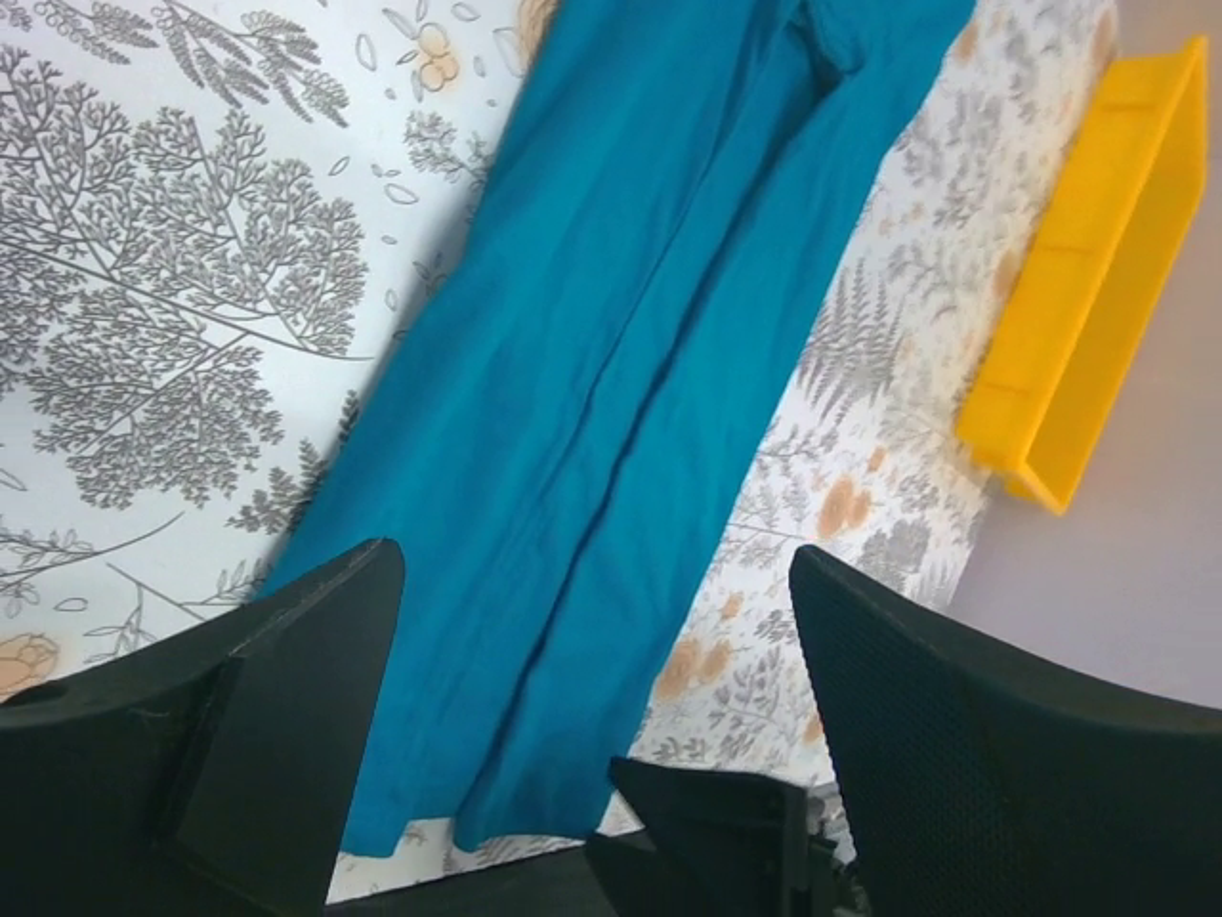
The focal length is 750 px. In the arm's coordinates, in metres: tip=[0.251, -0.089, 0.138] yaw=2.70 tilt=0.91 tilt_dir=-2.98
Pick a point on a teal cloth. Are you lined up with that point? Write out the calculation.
Teal cloth: pixel (558, 434)
Where the gripper would land if lowered vertically: (301, 412)
Gap right in the picture ~ 0.099 m
Gap up in the picture ~ -0.033 m
Picture right, in the arm's axes = (cos(yaw), sin(yaw)) = (cos(2.70), sin(2.70)) = (-0.904, 0.427)
Picture up, in the arm's axes = (-sin(yaw), cos(yaw)) = (-0.427, -0.904)
Move = gap right * picture right + gap up * picture up = 0.099 * (-0.904, 0.427) + (-0.033) * (-0.427, -0.904) = (-0.075, 0.072) m
Target = tip + move = (0.251, -0.089) + (-0.075, 0.072) = (0.176, -0.017) m
Distance to move = sqrt((-0.075)**2 + 0.072**2) = 0.104 m
Lined up (within 0.02 m)? 0.104 >= 0.02, so no
